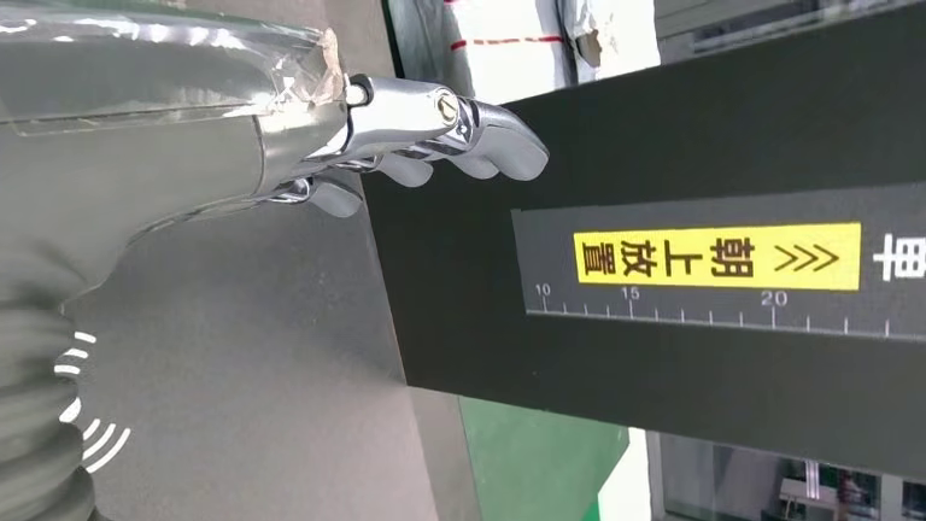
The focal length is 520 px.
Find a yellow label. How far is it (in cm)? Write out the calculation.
Position in the image: (778, 256)
Edges: (717, 228), (717, 286)
Size in pixels = 286 - 228 = 58 px
Physical size ≈ 2.1 cm
Depth = focal length * physical size / size in pixels = 520 * 2.1 / 58 = 18.8 cm
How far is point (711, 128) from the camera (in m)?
0.173
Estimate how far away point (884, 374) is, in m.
0.164
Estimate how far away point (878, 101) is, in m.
0.146
